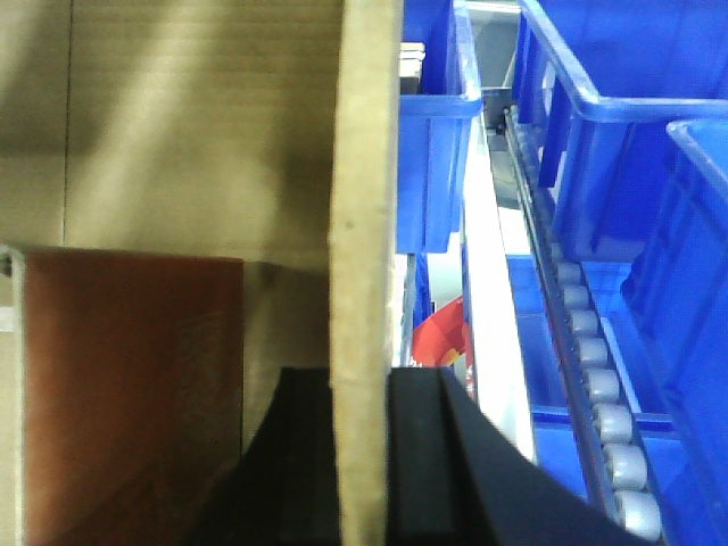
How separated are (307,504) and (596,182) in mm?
506

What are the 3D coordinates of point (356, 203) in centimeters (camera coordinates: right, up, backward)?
(-0.1, 0.7, -7.8)

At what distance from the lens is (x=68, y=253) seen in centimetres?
13.1

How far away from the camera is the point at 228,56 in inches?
10.29

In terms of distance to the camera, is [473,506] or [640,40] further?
[640,40]

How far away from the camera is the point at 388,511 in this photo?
79mm

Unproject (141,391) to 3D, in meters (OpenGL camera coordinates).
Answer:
(-0.070, -0.043, -0.178)

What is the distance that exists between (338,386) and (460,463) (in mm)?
23

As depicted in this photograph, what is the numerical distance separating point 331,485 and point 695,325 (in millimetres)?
409

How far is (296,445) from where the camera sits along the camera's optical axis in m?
0.093

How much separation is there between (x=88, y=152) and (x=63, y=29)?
57 millimetres

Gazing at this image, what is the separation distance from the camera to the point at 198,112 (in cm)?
26.9

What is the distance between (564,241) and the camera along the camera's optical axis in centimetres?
58.8

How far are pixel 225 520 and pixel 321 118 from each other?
212 mm

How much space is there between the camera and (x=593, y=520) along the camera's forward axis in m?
0.069

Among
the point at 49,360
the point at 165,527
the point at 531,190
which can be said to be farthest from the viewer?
the point at 531,190

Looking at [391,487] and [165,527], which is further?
[165,527]

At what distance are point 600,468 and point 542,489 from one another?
1.331 ft

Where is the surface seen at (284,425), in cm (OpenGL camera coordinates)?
(-1.3, -3.0, -9.7)

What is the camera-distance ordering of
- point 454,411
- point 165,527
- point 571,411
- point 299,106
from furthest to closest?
point 571,411 → point 299,106 → point 165,527 → point 454,411

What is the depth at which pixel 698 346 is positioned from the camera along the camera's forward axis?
1.339 ft

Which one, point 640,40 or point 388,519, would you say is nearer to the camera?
point 388,519

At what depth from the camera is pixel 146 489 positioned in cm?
19.3
